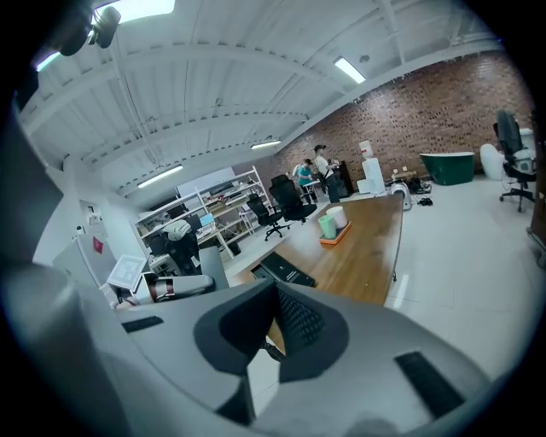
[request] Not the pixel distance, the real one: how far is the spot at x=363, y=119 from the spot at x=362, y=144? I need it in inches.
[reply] 28.9 inches
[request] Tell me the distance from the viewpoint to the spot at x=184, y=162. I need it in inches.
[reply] 119.0 inches
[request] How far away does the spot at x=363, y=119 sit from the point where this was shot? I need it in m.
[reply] 2.217 metres
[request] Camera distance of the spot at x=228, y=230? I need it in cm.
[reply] 357.5 centimetres
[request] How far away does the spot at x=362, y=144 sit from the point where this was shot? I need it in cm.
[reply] 228.3 centimetres
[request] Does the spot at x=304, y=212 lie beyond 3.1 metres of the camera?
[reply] no
